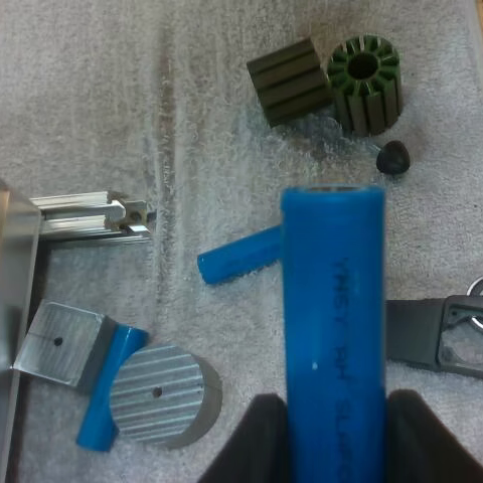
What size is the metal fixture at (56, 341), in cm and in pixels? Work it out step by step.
Real size ≈ 4.3 cm
Endpoints: (28, 332), (104, 357)
Size in pixels = √((104 - 28)² + (357 - 332)²) = 80 px
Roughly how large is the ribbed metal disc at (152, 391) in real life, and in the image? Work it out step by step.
Real size ≈ 5.4 cm
Endpoints: (115, 379), (217, 414)
Size in pixels = √((217 - 115)² + (414 - 379)²) = 108 px
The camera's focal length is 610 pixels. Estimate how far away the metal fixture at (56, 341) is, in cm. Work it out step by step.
Distance = focal length · real size / size in pixels = 610 · 4.3 / 80 = 32.8 cm
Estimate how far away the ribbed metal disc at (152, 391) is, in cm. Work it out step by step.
Distance = focal length · real size / size in pixels = 610 · 5.4 / 108 = 30.5 cm
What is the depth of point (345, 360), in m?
0.09
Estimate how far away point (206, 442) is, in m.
0.32
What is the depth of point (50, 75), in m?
0.43
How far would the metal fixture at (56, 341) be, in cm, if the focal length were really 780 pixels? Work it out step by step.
Distance = focal length · real size / size in pixels = 780 · 4.3 / 80 = 41.9 cm
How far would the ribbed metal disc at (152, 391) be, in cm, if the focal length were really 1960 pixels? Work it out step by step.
Distance = focal length · real size / size in pixels = 1960 · 5.4 / 108 = 98.0 cm
